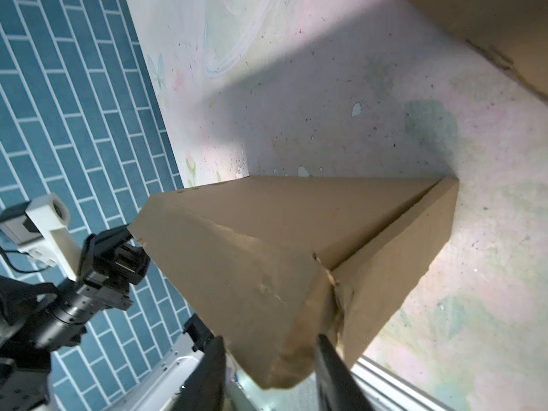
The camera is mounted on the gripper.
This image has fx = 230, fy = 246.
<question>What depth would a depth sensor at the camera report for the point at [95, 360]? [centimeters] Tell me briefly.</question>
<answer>Approximately 61.5 centimeters.</answer>
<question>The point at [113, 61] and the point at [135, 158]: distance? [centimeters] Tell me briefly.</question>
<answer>About 23.6 centimeters, straight-line.</answer>
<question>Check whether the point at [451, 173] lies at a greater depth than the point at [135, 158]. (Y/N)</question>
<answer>N</answer>
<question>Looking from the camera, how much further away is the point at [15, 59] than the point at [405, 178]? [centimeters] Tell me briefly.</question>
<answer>About 28.4 centimeters.</answer>
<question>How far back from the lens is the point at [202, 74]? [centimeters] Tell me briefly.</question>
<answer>That's 42.2 centimeters.</answer>
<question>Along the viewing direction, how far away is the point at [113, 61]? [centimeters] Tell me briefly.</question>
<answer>61.5 centimeters from the camera.</answer>
